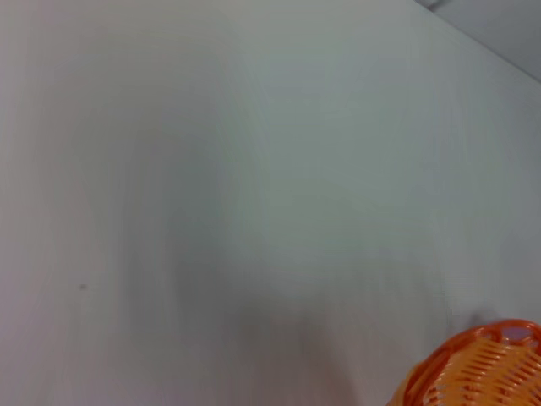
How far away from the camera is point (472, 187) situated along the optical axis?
440 millimetres

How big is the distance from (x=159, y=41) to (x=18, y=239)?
0.12 metres

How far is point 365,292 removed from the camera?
29.8cm

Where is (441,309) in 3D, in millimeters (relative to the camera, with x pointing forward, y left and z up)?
(350, -119, -70)

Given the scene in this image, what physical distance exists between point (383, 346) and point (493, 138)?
0.30m

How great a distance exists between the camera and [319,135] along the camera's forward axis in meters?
0.31

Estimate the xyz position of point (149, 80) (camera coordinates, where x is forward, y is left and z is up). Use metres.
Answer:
(0.233, 0.052, 0.056)

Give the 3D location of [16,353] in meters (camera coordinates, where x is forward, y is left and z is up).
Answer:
(0.165, 0.078, -0.047)

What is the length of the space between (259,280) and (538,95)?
1.861 ft

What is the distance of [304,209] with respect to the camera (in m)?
0.28

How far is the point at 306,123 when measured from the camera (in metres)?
0.30

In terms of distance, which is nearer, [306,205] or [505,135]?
[306,205]

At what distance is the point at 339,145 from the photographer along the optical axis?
1.054 ft

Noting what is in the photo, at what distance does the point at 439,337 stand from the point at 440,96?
21.4cm

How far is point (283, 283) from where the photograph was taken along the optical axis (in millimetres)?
254

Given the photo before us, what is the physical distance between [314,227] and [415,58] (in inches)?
8.87

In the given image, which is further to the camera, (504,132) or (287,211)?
(504,132)

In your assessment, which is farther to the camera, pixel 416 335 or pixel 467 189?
pixel 467 189

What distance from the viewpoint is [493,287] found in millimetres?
413

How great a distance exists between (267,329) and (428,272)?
6.24 inches

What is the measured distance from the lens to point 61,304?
0.585ft

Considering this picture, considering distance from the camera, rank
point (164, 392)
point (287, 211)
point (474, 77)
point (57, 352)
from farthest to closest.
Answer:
point (474, 77) → point (287, 211) → point (164, 392) → point (57, 352)

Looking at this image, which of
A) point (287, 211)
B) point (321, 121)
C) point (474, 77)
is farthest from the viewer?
point (474, 77)
